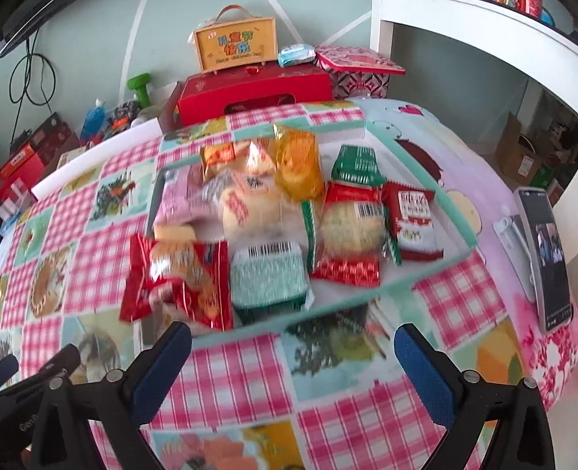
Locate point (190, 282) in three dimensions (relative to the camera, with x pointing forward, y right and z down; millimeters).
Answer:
(142, -62, 29)

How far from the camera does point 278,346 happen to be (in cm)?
17.3

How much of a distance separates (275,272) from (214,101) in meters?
0.434

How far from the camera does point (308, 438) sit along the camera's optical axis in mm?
127

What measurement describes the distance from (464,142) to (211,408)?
1.476 meters

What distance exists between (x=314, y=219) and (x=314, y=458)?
0.624 ft

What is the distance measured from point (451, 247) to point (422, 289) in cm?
5.9

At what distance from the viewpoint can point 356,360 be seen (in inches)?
6.23

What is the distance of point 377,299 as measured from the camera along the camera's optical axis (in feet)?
0.604

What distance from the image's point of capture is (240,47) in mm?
482

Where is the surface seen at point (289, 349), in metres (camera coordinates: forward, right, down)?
(0.171, 0.001, 0.086)

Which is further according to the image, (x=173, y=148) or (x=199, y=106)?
(x=199, y=106)

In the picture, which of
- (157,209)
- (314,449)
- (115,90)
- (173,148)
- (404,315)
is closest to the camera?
(314,449)

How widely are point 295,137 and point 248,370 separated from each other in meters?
0.223

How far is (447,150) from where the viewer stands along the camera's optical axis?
31.0cm

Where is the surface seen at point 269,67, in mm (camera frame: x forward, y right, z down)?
(516, -49, -428)

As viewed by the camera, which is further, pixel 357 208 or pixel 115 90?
pixel 115 90

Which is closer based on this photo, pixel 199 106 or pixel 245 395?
pixel 245 395

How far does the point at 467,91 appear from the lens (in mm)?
763

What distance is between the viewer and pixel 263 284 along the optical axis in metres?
0.172

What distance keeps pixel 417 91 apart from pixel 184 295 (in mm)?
1042

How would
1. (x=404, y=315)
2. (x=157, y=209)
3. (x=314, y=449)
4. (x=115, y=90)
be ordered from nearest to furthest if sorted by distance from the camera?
(x=314, y=449) < (x=404, y=315) < (x=157, y=209) < (x=115, y=90)

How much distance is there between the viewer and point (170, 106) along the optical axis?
1.527ft
